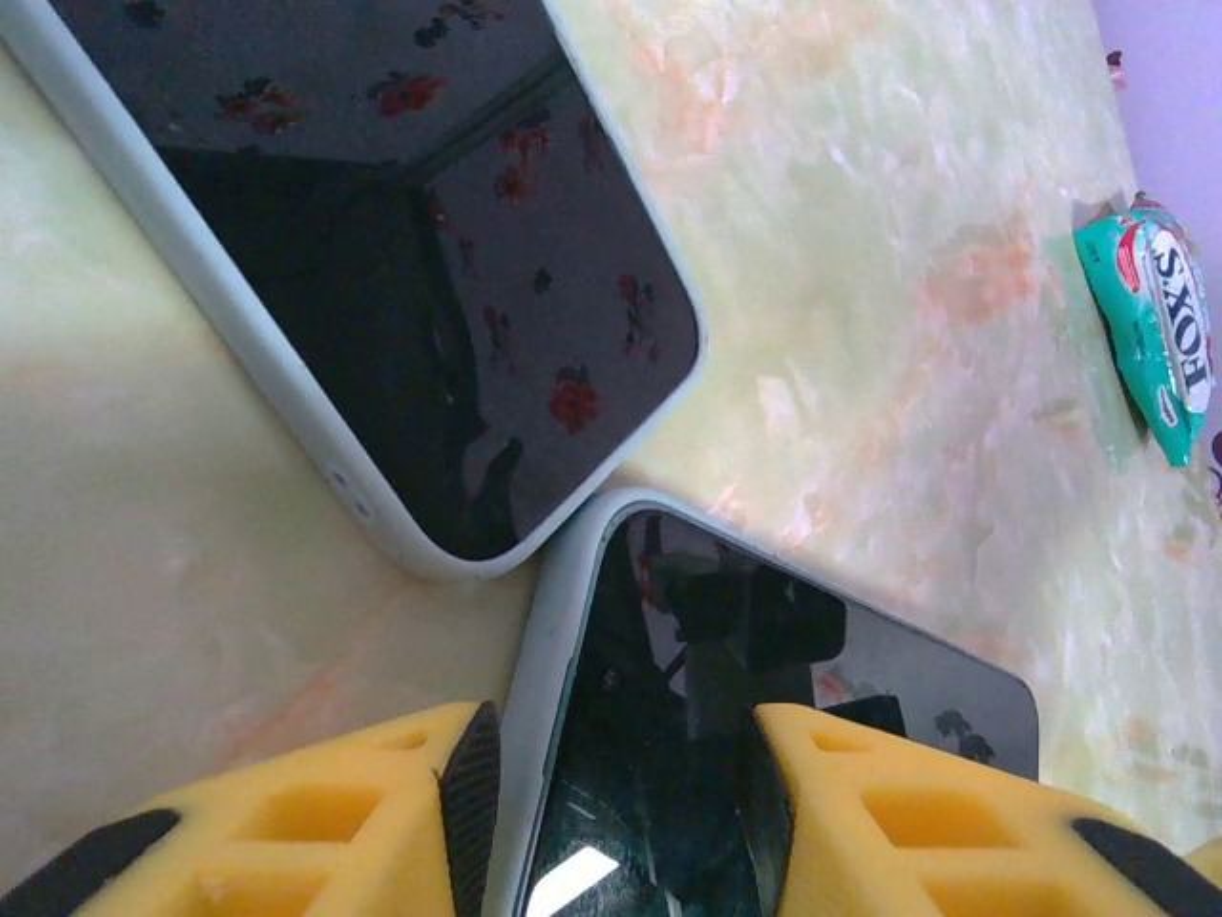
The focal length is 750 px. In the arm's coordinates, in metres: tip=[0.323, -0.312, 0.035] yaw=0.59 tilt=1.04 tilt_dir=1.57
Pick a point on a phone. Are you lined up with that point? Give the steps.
Phone: pixel (384, 186)
Where the gripper would land if lowered vertically: (577, 691)
Error right in the image ≈ -0.035 m
Error up in the image ≈ 0.062 m
Image right, in the arm's axes = (cos(yaw), sin(yaw)) = (cos(0.59), sin(0.59)) = (0.831, 0.556)
Image up, in the arm's axes = (-sin(yaw), cos(yaw)) = (-0.556, 0.831)
Move = error right × image right + error up × image up = -0.035 × (0.831, 0.556) + 0.062 × (-0.556, 0.831) = (-0.064, 0.032) m
New position = tip + move = (0.323, -0.312) + (-0.064, 0.032) = (0.259, -0.280) m
Length of the move = √((-0.064)² + 0.032²) = 0.072 m
Lined up (within 0.02 m)? 0.072 ≥ 0.02, so no
